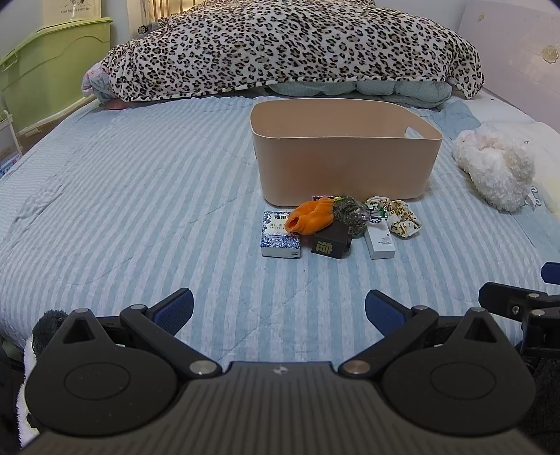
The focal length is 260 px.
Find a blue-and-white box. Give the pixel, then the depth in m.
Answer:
(280,235), 0.307 m

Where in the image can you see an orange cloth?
(310,215)

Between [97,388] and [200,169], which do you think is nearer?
[97,388]

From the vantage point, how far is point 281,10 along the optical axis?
61.1cm

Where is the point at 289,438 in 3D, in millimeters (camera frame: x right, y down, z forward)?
(2, 40, 38)

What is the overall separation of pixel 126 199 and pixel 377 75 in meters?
0.777

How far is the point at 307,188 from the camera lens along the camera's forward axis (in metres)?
0.353

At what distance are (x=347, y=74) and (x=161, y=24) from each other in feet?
3.853

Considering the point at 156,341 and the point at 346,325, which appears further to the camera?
the point at 346,325

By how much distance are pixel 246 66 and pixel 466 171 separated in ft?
2.222

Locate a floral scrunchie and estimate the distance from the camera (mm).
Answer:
[403, 217], 336 mm

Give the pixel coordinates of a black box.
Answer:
(331,243)

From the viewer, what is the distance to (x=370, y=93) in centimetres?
80.0

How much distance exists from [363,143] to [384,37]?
2.023ft

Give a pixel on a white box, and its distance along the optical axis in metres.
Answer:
(380, 240), 0.309 metres

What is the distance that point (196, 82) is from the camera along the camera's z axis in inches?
28.74

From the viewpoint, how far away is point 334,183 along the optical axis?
0.348 meters

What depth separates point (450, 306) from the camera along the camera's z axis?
254 mm

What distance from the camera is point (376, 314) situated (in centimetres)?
12.5

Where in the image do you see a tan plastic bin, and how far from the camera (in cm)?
(345, 165), 32.6 cm

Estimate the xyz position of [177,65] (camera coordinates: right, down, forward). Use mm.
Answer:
(-345, -540, 698)

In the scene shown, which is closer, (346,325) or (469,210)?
(346,325)

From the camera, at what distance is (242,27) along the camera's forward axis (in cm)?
63.3
